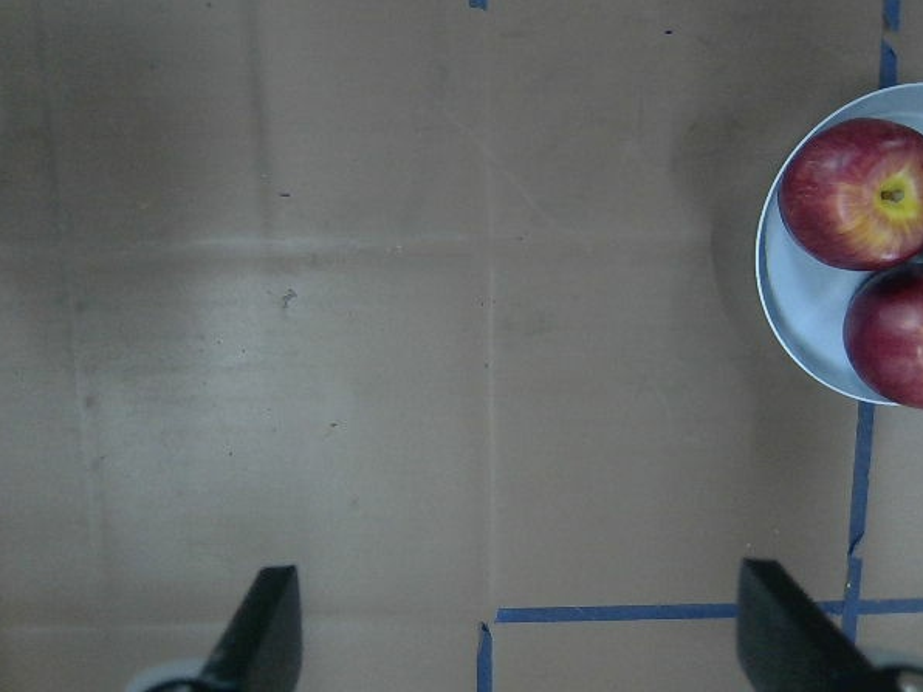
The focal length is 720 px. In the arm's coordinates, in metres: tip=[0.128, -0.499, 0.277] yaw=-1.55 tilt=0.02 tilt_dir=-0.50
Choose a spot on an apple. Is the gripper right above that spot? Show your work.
Apple: at (866, 192)
Spot straight below the gripper: (480, 378)
Error right in the picture: about 0.189 m
Error up in the picture: about 0.101 m
Picture right, in the arm's axes = (cos(yaw), sin(yaw)) = (cos(-1.55), sin(-1.55)) = (0.021, -1.000)
Picture up, in the arm's axes = (-sin(yaw), cos(yaw)) = (1.000, 0.021)
Move = error right * picture right + error up * picture up = 0.189 * (0.021, -1.000) + 0.101 * (1.000, 0.021) = (0.105, -0.187) m
Goal = tip + move = (0.128, -0.499) + (0.105, -0.187) = (0.233, -0.686) m
Length of the move = sqrt(0.105^2 + (-0.187)^2) = 0.214 m
Lined up (within 0.02 m)? 0.214 >= 0.02, so no
